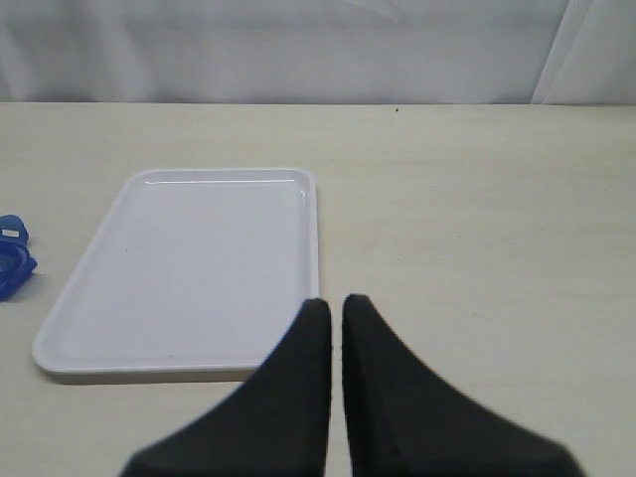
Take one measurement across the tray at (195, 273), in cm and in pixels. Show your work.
Physical size ≈ 20.3 cm
Edges: (72, 274), (318, 274)
Size in pixels = 318 − 72 = 246 px
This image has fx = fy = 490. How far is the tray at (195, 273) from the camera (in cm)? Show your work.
Distance = focal length × physical size / size in pixels = 490 × 20.3 / 246 = 40.4 cm
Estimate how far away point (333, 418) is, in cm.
31.4
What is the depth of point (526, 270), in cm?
42.6
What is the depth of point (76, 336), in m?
0.36
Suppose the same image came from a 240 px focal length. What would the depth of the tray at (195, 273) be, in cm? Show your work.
Distance = focal length × physical size / size in pixels = 240 × 20.3 / 246 = 19.8 cm
